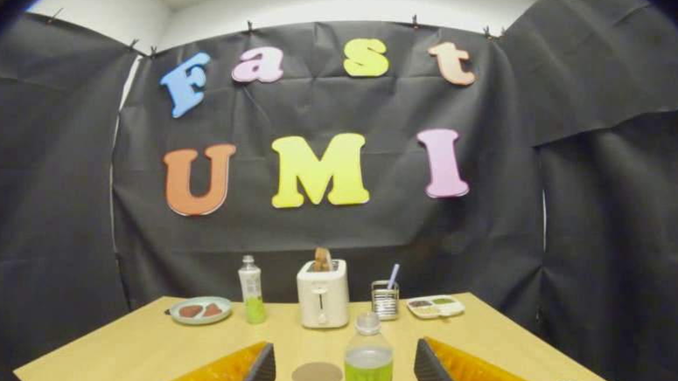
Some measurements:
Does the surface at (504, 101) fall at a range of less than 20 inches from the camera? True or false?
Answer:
false
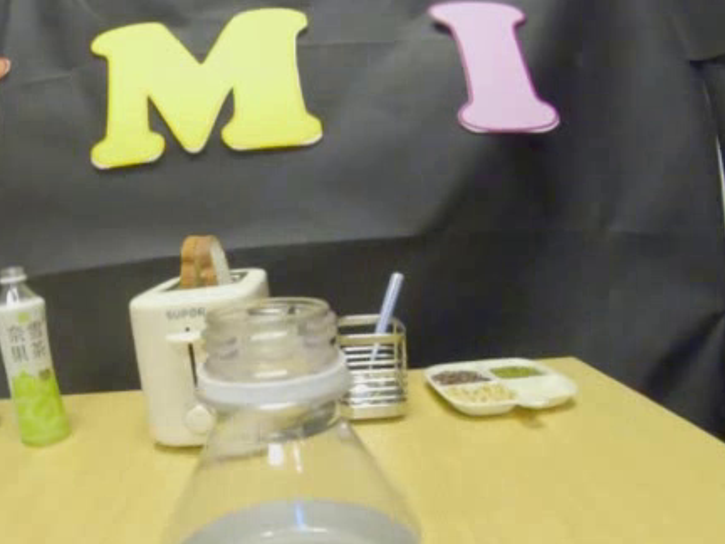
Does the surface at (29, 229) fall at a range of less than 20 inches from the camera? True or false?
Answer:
false
